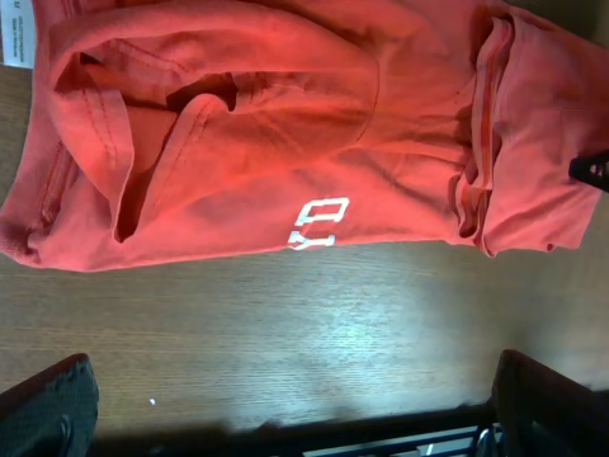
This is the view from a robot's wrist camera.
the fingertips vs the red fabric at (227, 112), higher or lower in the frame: Lower.
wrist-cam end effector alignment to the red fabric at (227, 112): Left: 4.0 cm, up: 2.8 cm.
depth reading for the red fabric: 23.7 cm.
